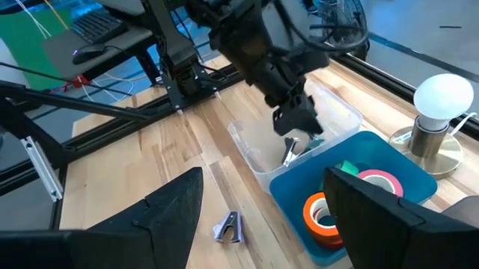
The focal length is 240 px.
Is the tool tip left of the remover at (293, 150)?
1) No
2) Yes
2
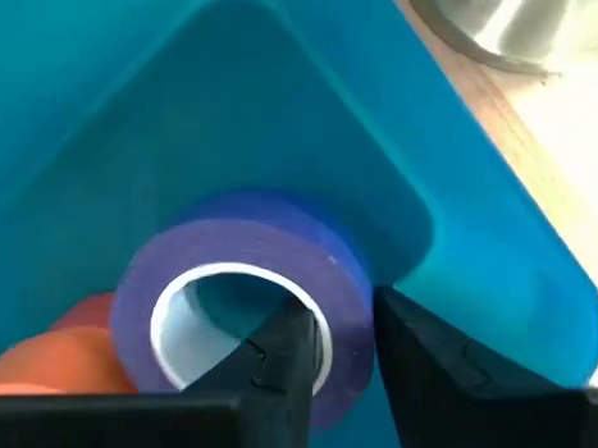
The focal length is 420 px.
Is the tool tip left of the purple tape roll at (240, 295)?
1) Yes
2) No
2
